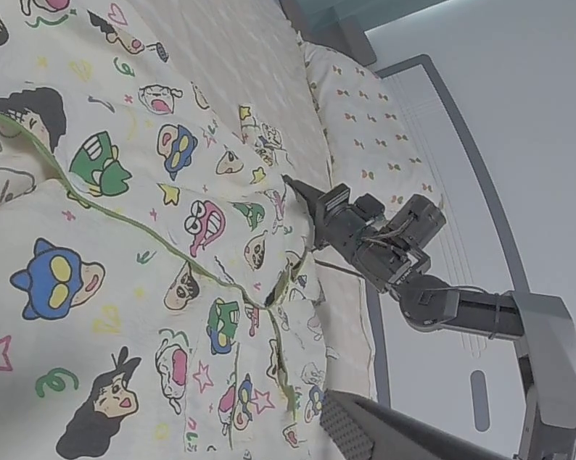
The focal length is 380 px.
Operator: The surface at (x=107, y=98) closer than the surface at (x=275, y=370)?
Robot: yes
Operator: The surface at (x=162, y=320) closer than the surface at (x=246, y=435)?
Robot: yes
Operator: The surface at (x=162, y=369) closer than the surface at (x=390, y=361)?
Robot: yes
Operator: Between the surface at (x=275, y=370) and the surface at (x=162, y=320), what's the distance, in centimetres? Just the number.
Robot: 18.4
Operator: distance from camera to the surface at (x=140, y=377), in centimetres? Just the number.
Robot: 20.5
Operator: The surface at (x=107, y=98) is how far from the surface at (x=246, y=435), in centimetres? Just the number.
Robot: 30.5
